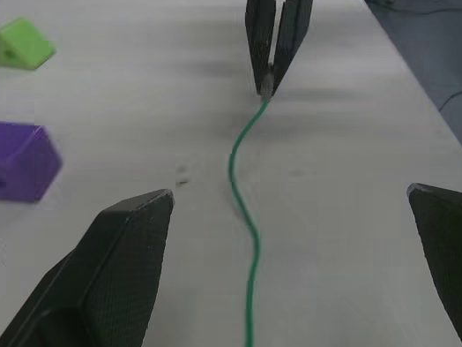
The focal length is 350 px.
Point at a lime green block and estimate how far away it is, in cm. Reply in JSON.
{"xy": [22, 48], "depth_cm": 26.2}
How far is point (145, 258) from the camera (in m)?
0.079
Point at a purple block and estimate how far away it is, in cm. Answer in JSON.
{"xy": [19, 162], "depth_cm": 16.2}
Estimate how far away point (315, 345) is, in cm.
13.0
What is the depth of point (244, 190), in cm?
18.3
